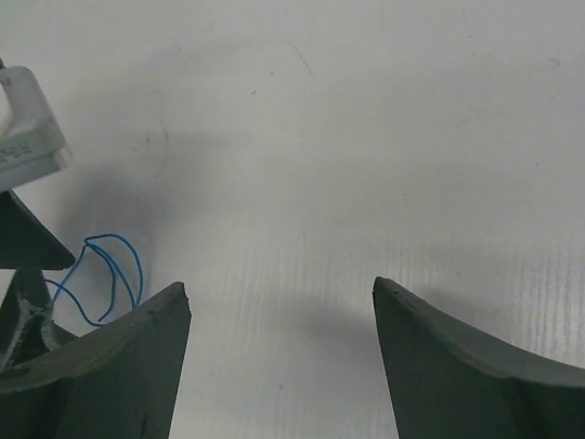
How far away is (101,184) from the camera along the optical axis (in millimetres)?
308

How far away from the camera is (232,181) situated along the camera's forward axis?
0.866ft

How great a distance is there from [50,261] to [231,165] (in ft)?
0.473

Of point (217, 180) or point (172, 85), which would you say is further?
point (172, 85)

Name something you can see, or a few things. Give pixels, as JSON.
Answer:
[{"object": "blue cable", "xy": [102, 279]}]

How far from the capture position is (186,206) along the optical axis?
0.898 feet

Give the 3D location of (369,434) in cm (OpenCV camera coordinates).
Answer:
(3.8, 10.6, 20.3)

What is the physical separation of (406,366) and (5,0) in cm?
48.9

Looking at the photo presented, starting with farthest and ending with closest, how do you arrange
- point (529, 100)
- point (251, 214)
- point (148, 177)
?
point (148, 177) → point (251, 214) → point (529, 100)

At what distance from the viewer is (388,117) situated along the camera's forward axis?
0.233 m

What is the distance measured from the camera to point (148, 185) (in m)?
0.290

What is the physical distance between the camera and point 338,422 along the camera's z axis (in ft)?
0.689

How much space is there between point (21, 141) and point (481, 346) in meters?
0.160

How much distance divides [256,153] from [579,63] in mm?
171

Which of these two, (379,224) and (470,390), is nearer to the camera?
(470,390)

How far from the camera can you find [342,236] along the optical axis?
22.9 centimetres

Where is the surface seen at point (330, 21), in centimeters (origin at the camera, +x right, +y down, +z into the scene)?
(2.3, -11.9, 26.0)

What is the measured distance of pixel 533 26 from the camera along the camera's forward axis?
0.702ft
